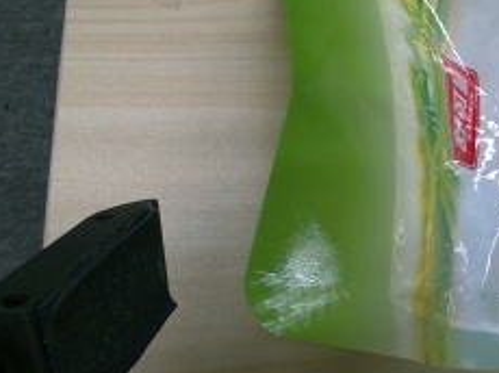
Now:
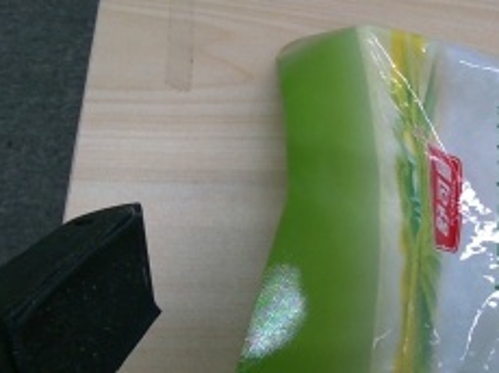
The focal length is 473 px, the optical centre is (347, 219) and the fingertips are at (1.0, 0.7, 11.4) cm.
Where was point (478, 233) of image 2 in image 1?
[498, 147]
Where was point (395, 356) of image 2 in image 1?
[416, 272]
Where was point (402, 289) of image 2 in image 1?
[421, 201]
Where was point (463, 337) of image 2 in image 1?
[483, 257]
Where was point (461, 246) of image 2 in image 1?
[480, 162]
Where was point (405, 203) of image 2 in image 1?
[421, 111]
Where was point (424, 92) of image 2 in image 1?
out of view
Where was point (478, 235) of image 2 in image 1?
[498, 150]
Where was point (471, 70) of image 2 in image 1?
out of view
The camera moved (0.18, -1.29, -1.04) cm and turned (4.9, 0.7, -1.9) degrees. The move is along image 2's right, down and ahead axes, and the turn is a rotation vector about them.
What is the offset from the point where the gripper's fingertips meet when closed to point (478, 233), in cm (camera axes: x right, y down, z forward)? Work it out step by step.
Same point in image 1: (498, 147)
Lens distortion: small
Corrected for the turn = (498, 147) rotated by (-4.9, -0.7, 1.9) degrees = (492, 193)
Shift in y = 193 - 233 = -40 px
Pixels from centre = 193 - 219 = -26 px
Depth = (focal length · move down - pixels from centre · move ahead) / shift = (473 · (-1.29) - (-26) · (-1.04)) / (-40) = (-610.17 - 27.04) / (-40) = -637.21 / (-40) = 15.9 cm
Right of the camera = (x - centre x) · depth / focal length = (478 - 347) · 15.9 / 473 = 4.4 cm
Down from the camera = (y - centre y) · depth / focal length = (233 - 219) · 15.9 / 473 = 0.5 cm
From the fingertips = (right, down, depth) - fingertips = (4.4, 0.5, 15.9) - (1.0, 0.7, 11.4) = (3.4, -0.2, 4.5) cm
If I closed now, would that point be between the fingertips? no
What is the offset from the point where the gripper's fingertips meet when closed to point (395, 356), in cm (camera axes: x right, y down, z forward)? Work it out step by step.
Same point in image 1: (416, 272)
Lens distortion: small
Corrected for the turn = (416, 272) rotated by (-4.9, -0.7, 1.9) degrees = (409, 316)
Shift in y = 316 - 356 = -40 px
Pixels from centre = 316 - 219 = 97 px
Depth = (focal length · move down - pixels from centre · move ahead) / shift = (473 · (-1.29) - 97 · (-1.04)) / (-40) = (-610.17 - (-100.88)) / (-40) = -509.29 / (-40) = 12.7 cm
Right of the camera = (x - centre x) · depth / focal length = (395 - 347) · 12.7 / 473 = 1.3 cm
Down from the camera = (y - centre y) · depth / focal length = (356 - 219) · 12.7 / 473 = 3.7 cm
From the fingertips = (right, down, depth) - fingertips = (1.3, 3.7, 12.7) - (1.0, 0.7, 11.4) = (0.3, 3.0, 1.3) cm
If I closed now, would that point be between the fingertips? no
